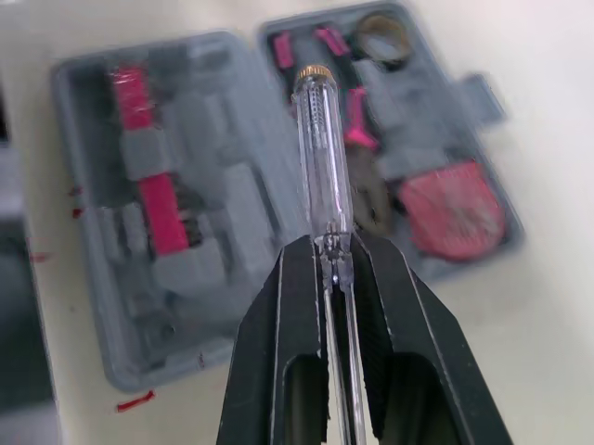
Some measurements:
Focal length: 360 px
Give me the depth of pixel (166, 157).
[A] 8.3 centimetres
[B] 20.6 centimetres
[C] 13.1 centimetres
B

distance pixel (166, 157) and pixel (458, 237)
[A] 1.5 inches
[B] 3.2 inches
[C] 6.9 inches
C

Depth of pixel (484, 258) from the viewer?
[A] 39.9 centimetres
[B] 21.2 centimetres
B

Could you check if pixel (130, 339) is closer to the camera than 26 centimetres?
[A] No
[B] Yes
B

